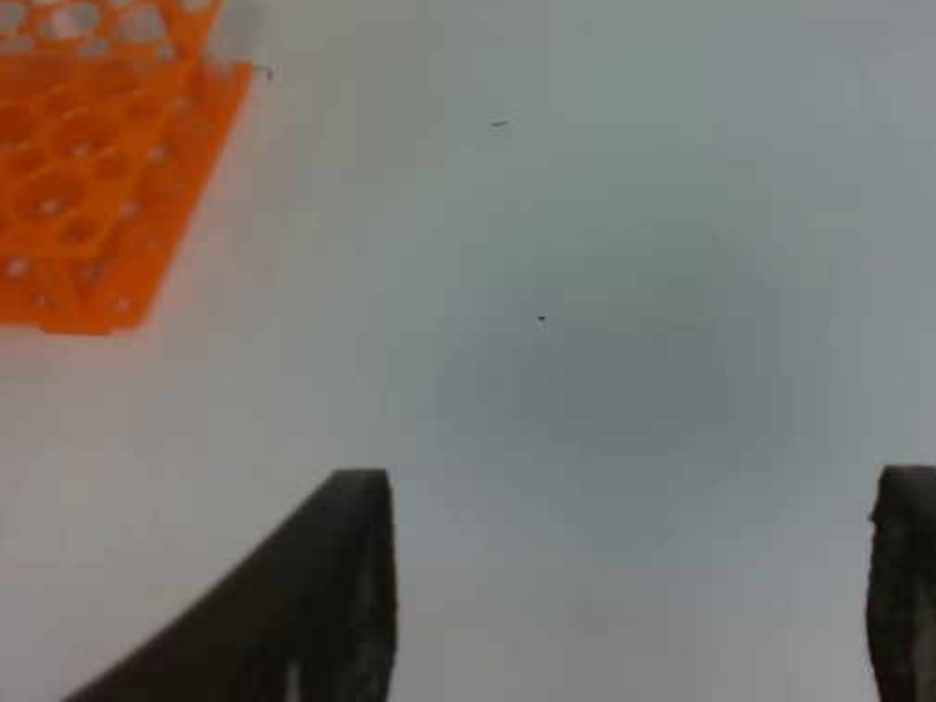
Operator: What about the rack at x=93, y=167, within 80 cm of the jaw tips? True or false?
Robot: true
